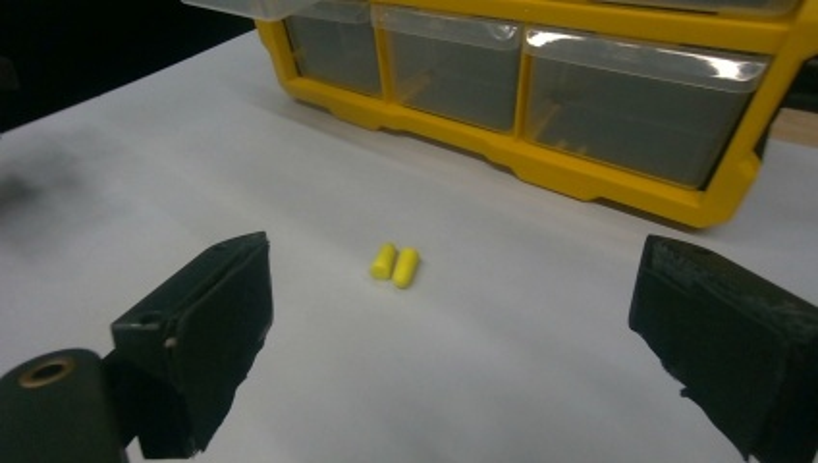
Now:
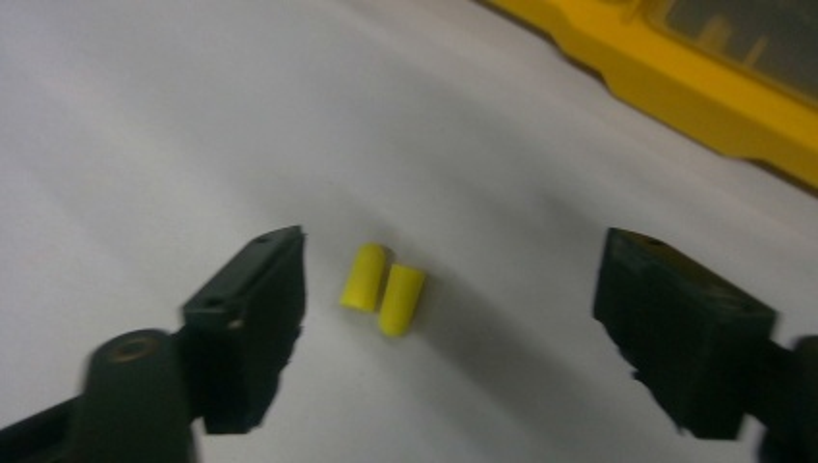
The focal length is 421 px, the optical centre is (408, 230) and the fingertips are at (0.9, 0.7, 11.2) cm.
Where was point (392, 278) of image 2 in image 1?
[401, 254]
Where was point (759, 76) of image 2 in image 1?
[588, 159]
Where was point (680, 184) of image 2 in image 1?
[562, 214]
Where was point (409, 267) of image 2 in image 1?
[410, 246]
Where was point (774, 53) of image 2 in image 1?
[589, 146]
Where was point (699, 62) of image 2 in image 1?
[559, 156]
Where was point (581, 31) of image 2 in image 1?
[496, 147]
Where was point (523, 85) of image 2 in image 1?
[470, 178]
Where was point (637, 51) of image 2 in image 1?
[525, 152]
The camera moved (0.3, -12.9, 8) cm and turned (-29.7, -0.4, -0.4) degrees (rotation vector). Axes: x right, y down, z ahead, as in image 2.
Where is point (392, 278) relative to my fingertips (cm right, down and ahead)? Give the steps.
Match in image 1: (401, 254)
Lens distortion: small
Without the rotation = (401, 254) rotated by (29.7, 0.4, 0.4) degrees = (404, 21)
Parallax in y = 21 - 278 = -257 px
Pixels from centre = 21 - 230 = -209 px
Depth = (focal length * move down - pixels from centre * move ahead) / parallax = (421 * (-12.9) - (-209) * 8) / (-257) = (-5430.9 - (-1672)) / (-257) = -3758.9 / (-257) = 14.6 cm
Right of the camera = (x - centre x) * depth / focal length = (392 - 408) * 14.6 / 421 = -0.6 cm
Down from the camera = (y - centre y) * depth / focal length = (278 - 230) * 14.6 / 421 = 1.7 cm
From the fingertips = (right, down, depth) - fingertips = (-0.6, 1.7, 14.6) - (0.9, 0.7, 11.2) = (-1.5, 1.0, 3.4) cm
Would the fingertips close on that exact spot? no
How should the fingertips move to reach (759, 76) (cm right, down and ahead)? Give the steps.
Match in image 1: (588, 159)
Lens distortion: small
Without the rotation = (588, 159) rotated by (29.7, 0.4, 0.4) degrees = (643, -113)
Parallax in y = -113 - 76 = -189 px
Pixels from centre = -113 - 230 = -343 px
Depth = (focal length * move down - pixels from centre * move ahead) / parallax = (421 * (-12.9) - (-343) * 8) / (-189) = (-5430.9 - (-2744)) / (-189) = -2686.9 / (-189) = 14.2 cm
Right of the camera ~ 12.0 cm
Down from the camera ~ -5.3 cm
From the fingertips = (right, down, depth) - fingertips = (12.0, -5.3, 14.2) - (0.9, 0.7, 11.2) = (11.1, -6.0, 3.0) cm
Would the fingertips close on that exact spot? no
